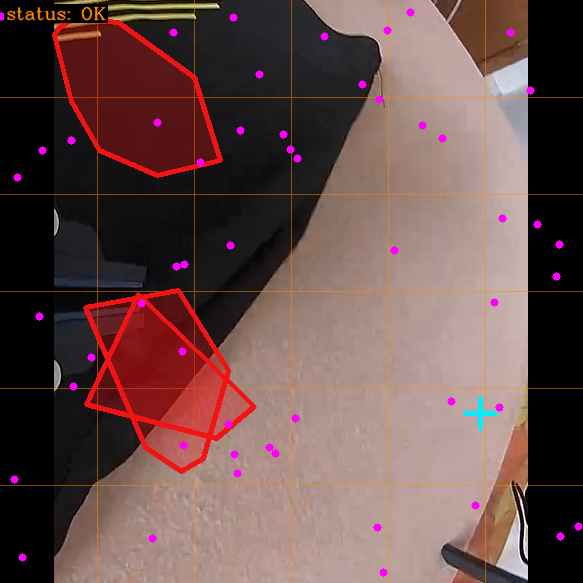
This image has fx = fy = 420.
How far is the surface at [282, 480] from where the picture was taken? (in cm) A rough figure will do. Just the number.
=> 18
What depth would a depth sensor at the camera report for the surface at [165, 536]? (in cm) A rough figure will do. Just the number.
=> 14
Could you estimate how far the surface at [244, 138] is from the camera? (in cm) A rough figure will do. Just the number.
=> 18
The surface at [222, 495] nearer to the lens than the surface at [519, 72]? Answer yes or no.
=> yes
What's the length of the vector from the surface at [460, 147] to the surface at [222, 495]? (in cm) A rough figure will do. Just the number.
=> 33
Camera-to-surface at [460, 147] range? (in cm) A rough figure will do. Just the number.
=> 34
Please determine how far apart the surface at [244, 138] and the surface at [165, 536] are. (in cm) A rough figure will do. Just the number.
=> 17
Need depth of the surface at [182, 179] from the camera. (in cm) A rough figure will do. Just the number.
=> 16
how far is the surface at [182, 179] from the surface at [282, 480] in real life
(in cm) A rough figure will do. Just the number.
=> 13
